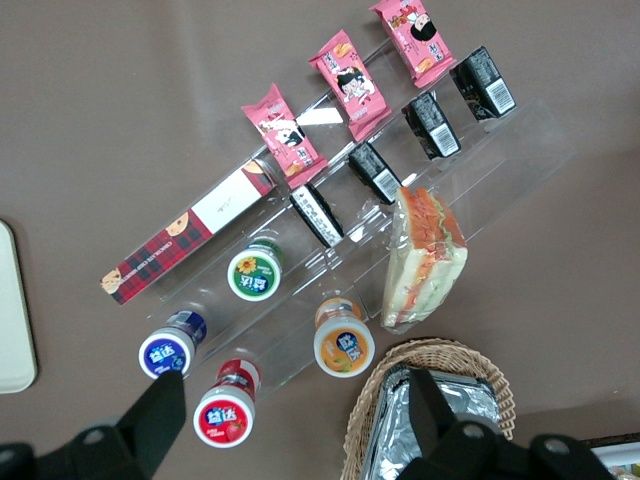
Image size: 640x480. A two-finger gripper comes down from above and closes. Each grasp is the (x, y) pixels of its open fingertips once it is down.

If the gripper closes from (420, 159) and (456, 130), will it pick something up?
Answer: Yes

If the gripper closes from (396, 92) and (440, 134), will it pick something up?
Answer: No

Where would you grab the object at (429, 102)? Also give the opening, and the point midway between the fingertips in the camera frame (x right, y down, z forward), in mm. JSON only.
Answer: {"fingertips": [[417, 89], [453, 160]], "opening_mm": 89, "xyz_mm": [126, -131, 434]}

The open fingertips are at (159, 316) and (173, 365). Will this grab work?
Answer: Yes

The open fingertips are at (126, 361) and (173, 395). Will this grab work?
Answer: No

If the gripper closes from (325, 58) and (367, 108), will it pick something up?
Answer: No

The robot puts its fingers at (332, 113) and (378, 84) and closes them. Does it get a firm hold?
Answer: Yes

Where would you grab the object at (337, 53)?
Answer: [[318, 104], [378, 69]]

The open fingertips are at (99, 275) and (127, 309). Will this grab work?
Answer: No

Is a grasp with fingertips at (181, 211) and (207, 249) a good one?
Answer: Yes

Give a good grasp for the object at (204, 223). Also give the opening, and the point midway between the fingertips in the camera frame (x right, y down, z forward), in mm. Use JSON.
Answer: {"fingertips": [[177, 211], [210, 250]], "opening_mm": 62, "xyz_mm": [-161, -12, 476]}

